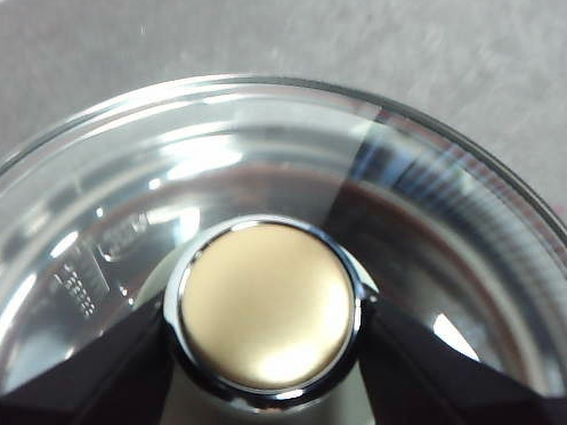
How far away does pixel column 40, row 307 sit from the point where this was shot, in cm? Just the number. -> 19.1
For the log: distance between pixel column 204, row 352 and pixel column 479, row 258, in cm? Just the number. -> 12.8
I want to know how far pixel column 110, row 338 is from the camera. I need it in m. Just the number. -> 0.100
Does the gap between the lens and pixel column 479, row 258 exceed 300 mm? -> Nope
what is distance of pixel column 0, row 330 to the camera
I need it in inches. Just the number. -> 7.2
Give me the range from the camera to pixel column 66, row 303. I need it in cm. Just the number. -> 19.6
